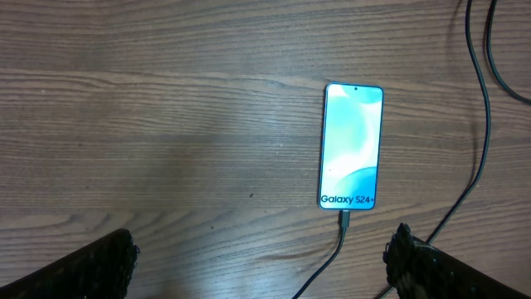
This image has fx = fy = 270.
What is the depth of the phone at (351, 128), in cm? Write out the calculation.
True size ≈ 15.7 cm
Edges: (345, 209), (355, 84)
Size in pixels = sqrt((355 - 345)^2 + (209 - 84)^2) = 125 px
Depth = focal length * true size / size in pixels = 270 * 15.7 / 125 = 33.9 cm
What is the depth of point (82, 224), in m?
0.310
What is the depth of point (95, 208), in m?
0.311
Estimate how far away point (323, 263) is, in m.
0.353
